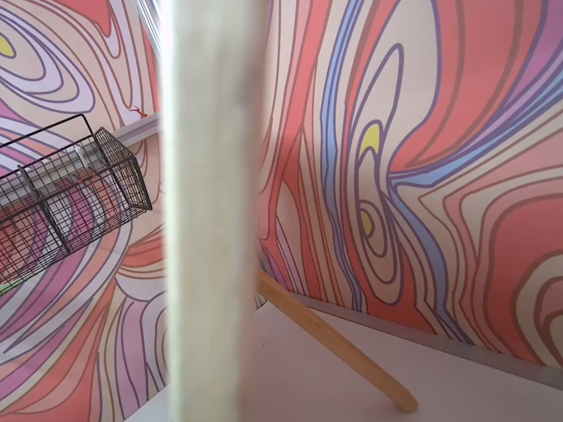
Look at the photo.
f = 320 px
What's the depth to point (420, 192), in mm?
404 millimeters
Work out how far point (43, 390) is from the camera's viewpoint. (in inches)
17.2 inches
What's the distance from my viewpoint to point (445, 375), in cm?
37.6 centimeters
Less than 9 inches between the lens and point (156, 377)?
nope
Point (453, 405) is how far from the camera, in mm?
342 millimeters
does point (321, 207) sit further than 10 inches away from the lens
yep
